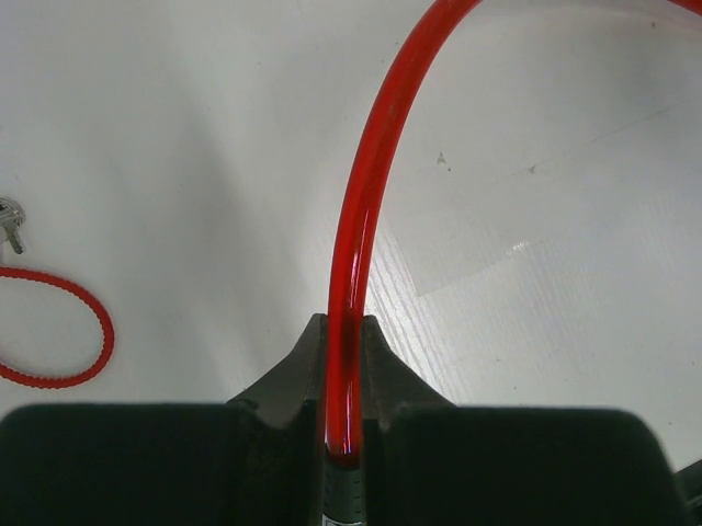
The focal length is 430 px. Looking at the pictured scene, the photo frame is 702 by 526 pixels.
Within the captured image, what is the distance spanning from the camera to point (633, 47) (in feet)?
0.911

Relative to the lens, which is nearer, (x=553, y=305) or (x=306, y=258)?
(x=306, y=258)

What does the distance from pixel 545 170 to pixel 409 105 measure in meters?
0.165

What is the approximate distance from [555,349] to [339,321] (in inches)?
8.01

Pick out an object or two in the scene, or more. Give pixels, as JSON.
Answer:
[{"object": "cable", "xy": [353, 242]}]

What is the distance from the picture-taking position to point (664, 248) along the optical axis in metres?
0.287

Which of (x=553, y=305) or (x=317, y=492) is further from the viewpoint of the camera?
(x=553, y=305)

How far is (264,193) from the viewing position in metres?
0.252

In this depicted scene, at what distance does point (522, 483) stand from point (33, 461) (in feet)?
0.118

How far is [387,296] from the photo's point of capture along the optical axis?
26.5 centimetres

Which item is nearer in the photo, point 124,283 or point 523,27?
point 124,283

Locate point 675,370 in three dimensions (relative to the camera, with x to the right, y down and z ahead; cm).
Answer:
(22.4, 7.1, 29.3)

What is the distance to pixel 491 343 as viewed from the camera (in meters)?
0.275

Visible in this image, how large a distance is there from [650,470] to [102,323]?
0.268 m

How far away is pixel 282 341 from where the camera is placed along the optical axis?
0.846 ft

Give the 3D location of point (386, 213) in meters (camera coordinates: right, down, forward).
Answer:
(0.020, -0.034, 0.262)

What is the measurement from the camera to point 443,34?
0.503ft

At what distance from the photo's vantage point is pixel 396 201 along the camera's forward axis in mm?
262
